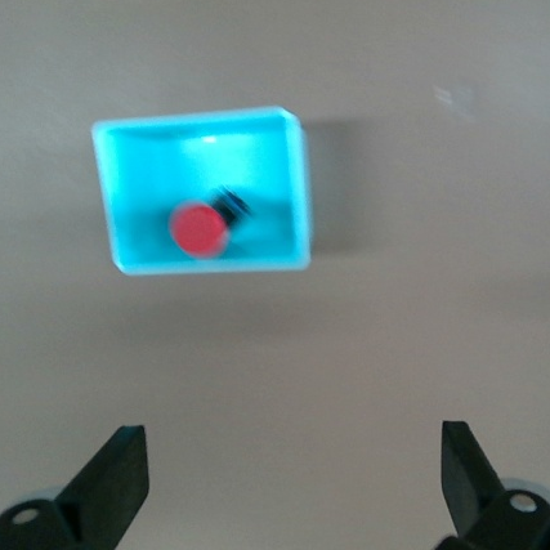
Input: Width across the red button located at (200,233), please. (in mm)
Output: 40 mm
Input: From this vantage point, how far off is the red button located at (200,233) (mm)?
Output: 352 mm
